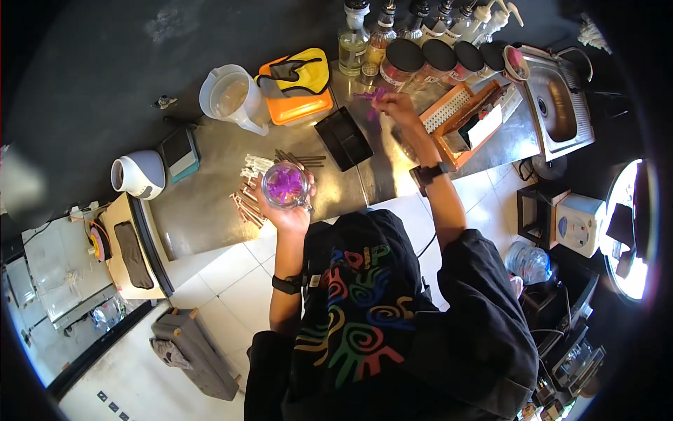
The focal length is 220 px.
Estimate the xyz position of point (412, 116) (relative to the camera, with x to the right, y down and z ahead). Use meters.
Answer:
(0.177, -0.190, 0.377)

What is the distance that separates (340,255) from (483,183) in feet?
4.814

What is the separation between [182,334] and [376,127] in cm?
204.8

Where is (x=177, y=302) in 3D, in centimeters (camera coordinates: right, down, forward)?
(-156.3, 97.6, 175.8)

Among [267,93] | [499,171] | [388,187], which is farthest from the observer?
[499,171]

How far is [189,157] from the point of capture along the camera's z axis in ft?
1.919

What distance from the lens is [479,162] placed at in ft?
1.845

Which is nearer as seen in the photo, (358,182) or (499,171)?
(358,182)

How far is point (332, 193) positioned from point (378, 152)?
17.9 cm

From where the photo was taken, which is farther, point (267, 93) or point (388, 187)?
point (388, 187)

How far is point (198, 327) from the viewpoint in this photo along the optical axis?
1610mm

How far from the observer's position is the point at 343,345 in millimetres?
221

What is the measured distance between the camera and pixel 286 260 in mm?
370

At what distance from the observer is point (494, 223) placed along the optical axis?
4.367 feet

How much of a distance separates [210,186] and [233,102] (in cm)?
29.4

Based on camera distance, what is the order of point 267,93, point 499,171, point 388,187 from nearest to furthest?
point 267,93 < point 388,187 < point 499,171

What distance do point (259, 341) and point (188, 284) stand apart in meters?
1.727

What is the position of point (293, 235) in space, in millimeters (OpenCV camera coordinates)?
(-52, 41, 363)

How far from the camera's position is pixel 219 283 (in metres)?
1.549

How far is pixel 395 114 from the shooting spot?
1.276 ft

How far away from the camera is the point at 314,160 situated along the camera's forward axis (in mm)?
604

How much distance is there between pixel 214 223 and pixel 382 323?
61.9cm

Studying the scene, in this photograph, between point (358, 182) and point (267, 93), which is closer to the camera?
point (267, 93)
